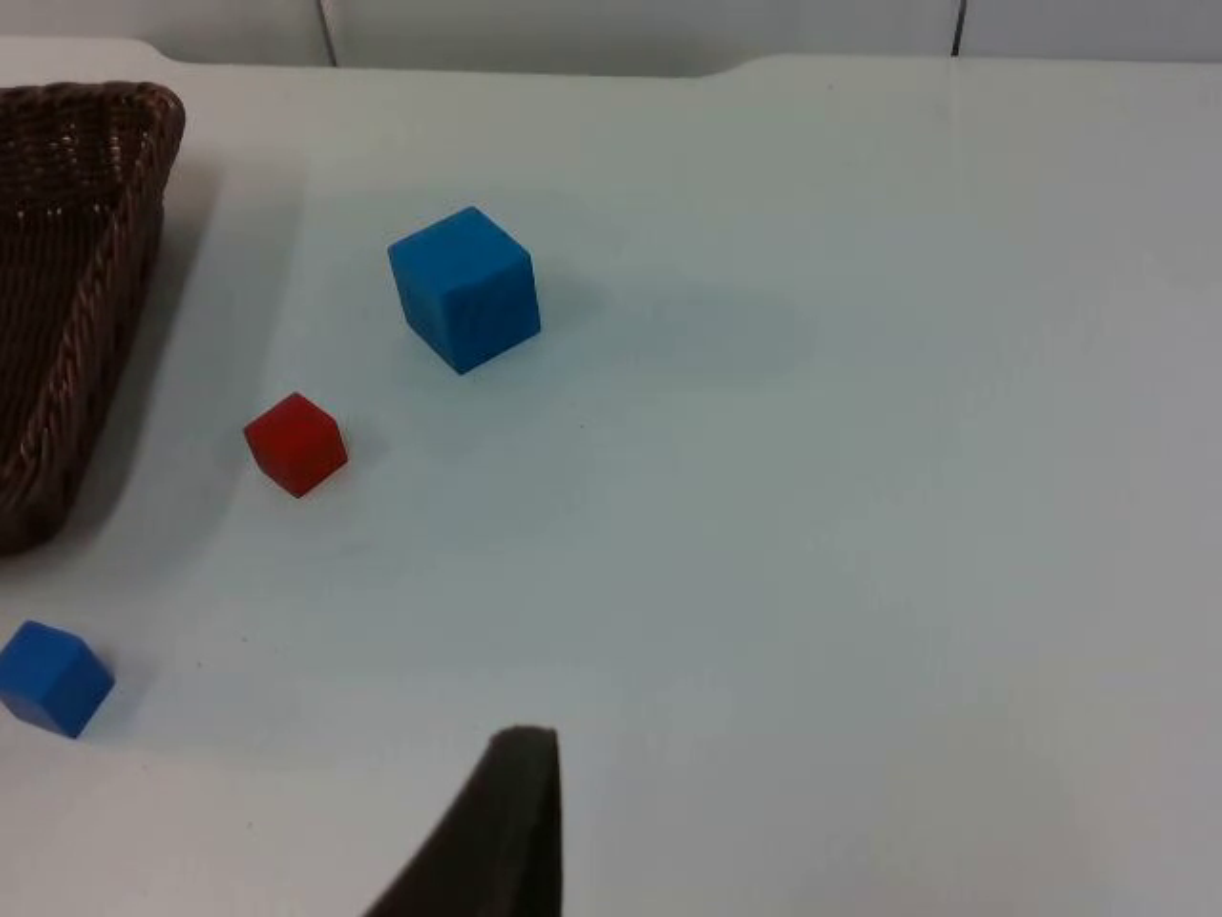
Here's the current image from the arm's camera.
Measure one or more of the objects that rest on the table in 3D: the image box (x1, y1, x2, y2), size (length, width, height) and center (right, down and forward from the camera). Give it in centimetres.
- red cube: [244, 392, 348, 499], [3.4, 2.9, 2.9], [-13.7, -0.2, 51.1] cm

